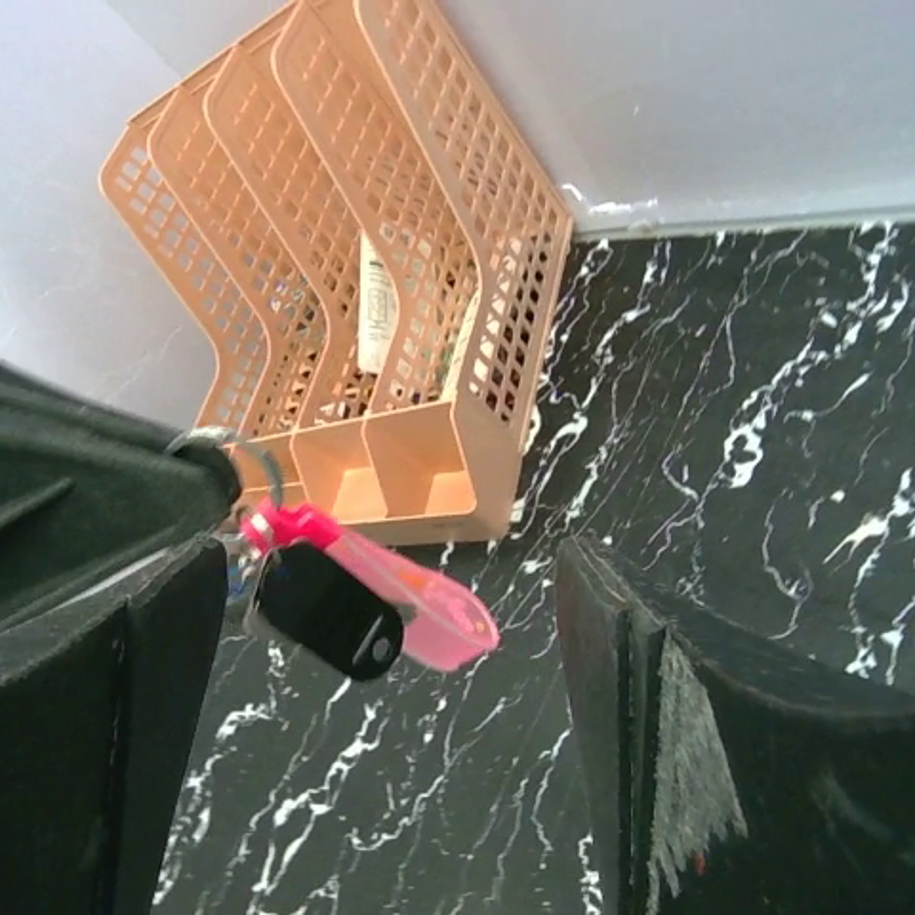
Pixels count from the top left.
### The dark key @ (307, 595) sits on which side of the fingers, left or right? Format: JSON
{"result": "left"}

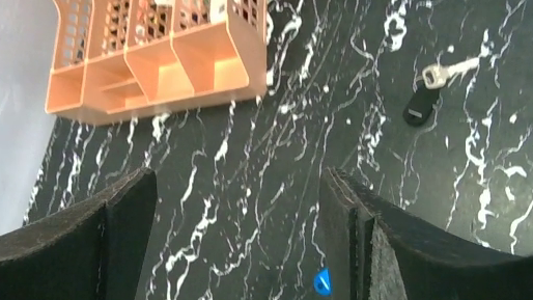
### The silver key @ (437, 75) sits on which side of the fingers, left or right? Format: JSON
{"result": "right"}

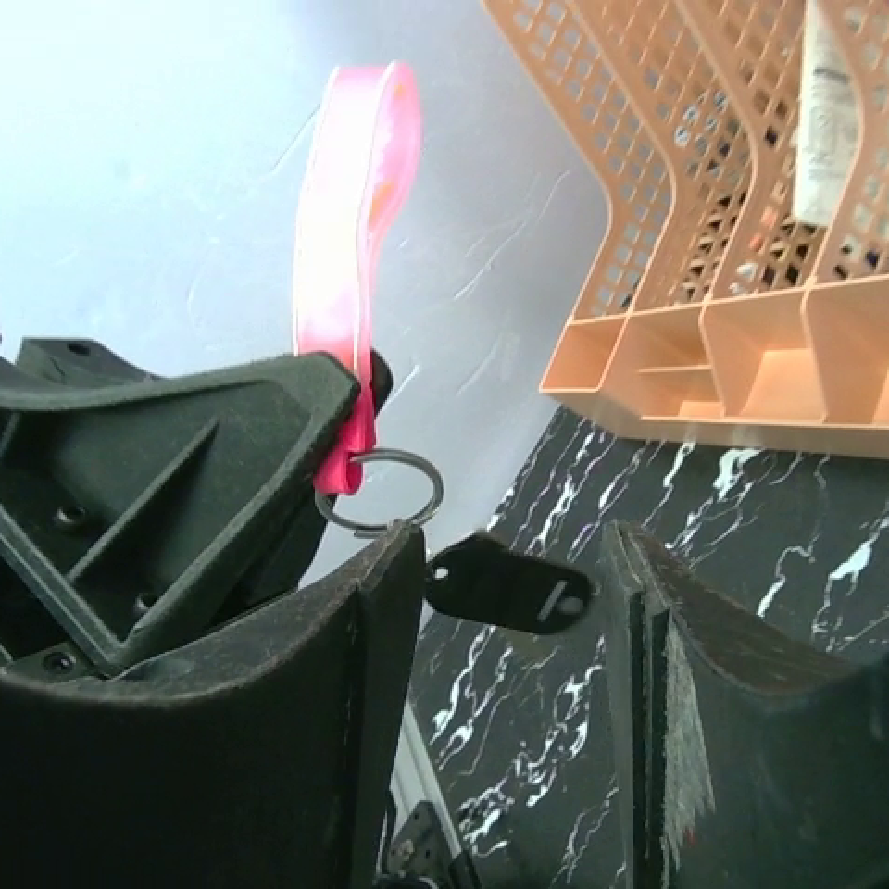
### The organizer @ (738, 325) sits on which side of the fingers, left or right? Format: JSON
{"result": "right"}

